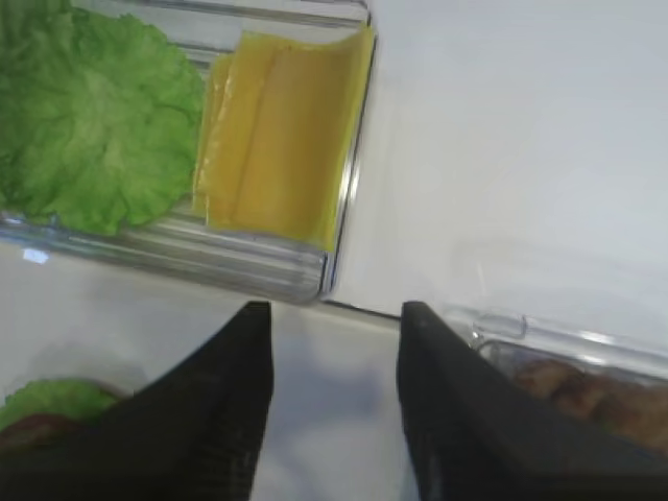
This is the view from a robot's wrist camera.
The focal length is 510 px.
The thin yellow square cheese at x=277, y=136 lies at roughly 25.7 centimeters from the camera.
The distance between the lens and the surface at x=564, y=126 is 27.2 centimeters.
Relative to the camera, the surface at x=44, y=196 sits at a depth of 27.8 centimeters.
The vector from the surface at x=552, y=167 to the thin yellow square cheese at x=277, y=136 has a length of 14.6 centimeters.
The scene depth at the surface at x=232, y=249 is 28.3 centimeters.
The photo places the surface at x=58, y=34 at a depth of 27.8 centimeters.
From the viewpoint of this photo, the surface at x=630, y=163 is 26.6 centimeters away.
